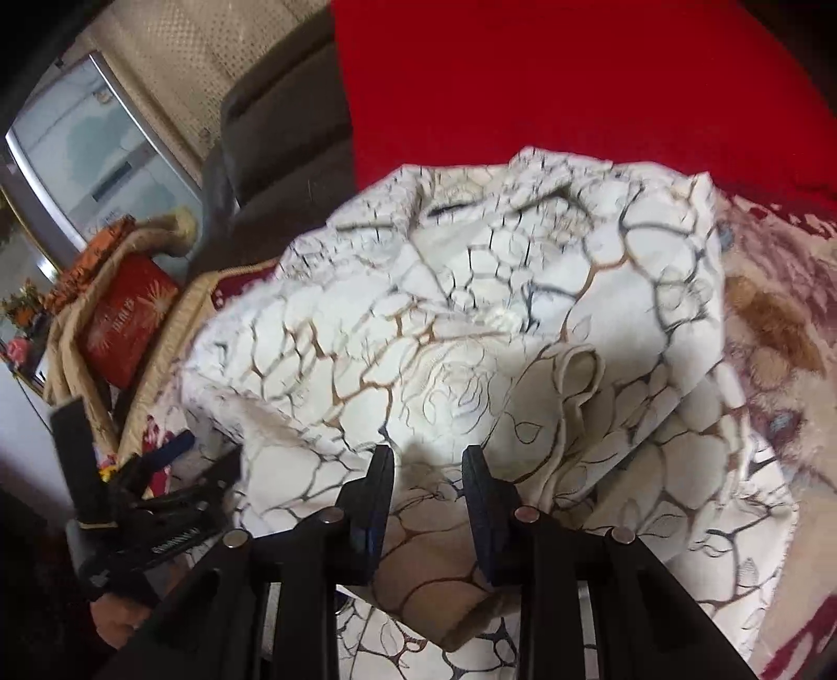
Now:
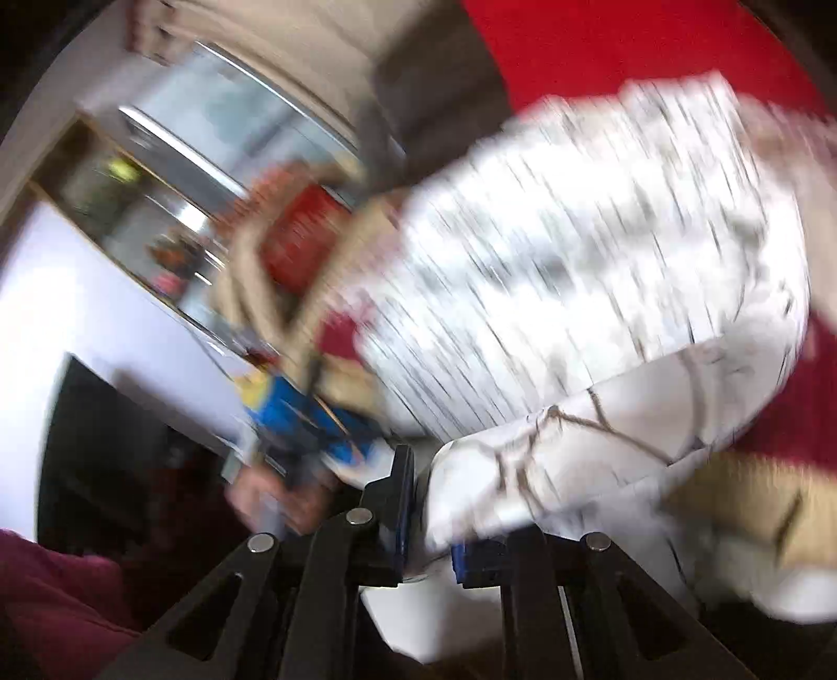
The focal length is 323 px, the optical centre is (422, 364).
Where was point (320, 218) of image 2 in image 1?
[145, 298]
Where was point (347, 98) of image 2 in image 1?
[204, 133]
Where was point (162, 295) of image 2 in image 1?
[14, 365]
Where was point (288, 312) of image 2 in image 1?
[115, 416]
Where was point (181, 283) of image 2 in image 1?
[31, 349]
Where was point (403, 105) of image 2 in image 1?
[248, 150]
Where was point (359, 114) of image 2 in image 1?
[209, 155]
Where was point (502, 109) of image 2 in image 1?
[350, 165]
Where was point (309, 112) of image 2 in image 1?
[165, 147]
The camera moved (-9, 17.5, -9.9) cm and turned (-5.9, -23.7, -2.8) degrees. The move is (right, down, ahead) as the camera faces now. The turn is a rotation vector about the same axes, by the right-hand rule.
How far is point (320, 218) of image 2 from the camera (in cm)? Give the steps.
Match in image 1: (145, 298)
Lens distortion: too large to triangulate
Depth by eye ≈ 84.0 cm
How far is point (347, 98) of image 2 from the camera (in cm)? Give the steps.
Match in image 1: (204, 133)
Lens distortion: too large to triangulate
Depth by eye ≈ 100.7 cm
